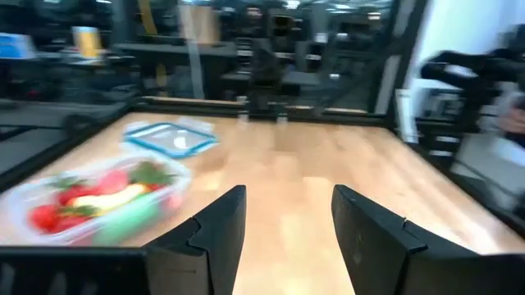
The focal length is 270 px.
To point right at the tupperware at pixel (111,228), I need to shift 17 centimeters to the left and 12 centimeters down.
The side-to-side move that centers the gripper on the small red fruit at pixel (44,217) is 23 centimeters to the left.
To be level with the tupperware at pixel (111,228), the gripper must still advance 13 centimeters.
Aiming the end effector at the small red fruit at pixel (44,217) requires, in the camera image, a move down.
In the pointing direction, the distance still to close between the jaws and the small red fruit at pixel (44,217) is 13 centimeters.
